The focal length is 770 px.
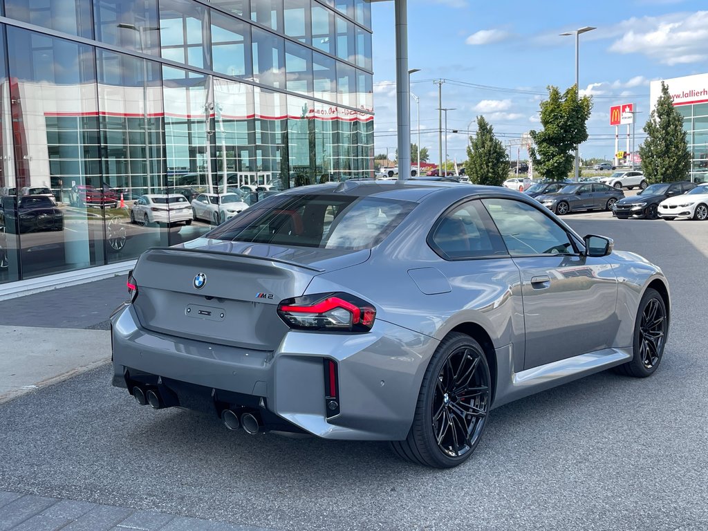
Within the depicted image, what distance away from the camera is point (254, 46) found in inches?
716

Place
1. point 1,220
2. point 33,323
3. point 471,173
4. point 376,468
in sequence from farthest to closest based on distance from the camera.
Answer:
point 471,173, point 1,220, point 33,323, point 376,468

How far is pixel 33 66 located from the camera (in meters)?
11.7

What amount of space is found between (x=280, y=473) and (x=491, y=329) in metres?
1.41

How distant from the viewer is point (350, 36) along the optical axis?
24.2 metres

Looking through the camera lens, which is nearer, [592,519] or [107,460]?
[592,519]

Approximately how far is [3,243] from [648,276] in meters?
8.96

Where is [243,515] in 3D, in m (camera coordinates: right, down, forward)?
(-0.51, 1.15, 3.54)

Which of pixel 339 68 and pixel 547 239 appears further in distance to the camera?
pixel 339 68

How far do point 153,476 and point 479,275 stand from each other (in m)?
2.08

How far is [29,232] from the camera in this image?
11578 millimetres

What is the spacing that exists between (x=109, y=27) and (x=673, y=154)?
3448cm

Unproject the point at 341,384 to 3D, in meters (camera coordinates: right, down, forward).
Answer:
(-0.06, 0.56, 3.58)

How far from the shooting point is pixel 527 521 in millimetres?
3463

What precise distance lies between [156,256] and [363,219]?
1170 mm

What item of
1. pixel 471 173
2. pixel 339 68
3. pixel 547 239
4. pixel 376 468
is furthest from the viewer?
pixel 471 173

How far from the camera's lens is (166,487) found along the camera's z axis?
3.87 m

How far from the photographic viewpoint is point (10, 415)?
5176 millimetres

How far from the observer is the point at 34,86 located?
1180cm

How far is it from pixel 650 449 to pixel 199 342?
8.51ft

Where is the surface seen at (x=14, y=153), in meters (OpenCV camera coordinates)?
(-5.00, -1.66, 11.30)

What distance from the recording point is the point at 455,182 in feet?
16.6

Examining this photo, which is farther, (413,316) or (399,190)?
(399,190)
